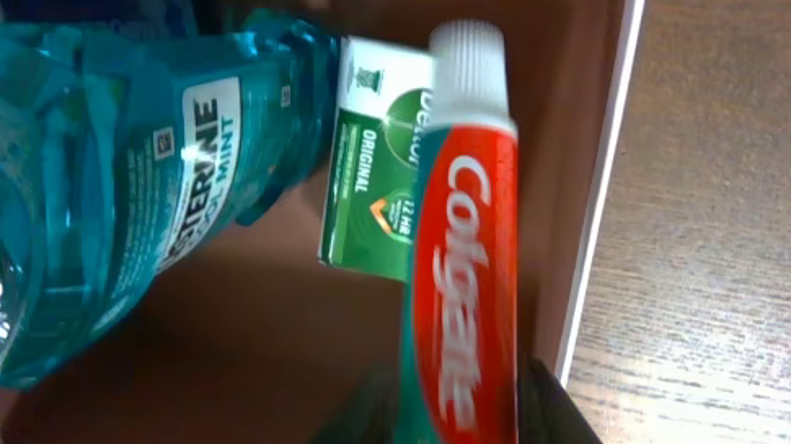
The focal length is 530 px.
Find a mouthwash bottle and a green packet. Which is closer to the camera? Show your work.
Mouthwash bottle: at (114, 142), depth ≈ 9.7 cm
Green packet: at (387, 69), depth ≈ 17.9 cm
Depths: 9.7 < 17.9
Closer: mouthwash bottle
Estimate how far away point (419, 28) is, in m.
0.198
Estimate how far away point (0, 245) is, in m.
0.086
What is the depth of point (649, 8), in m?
0.186
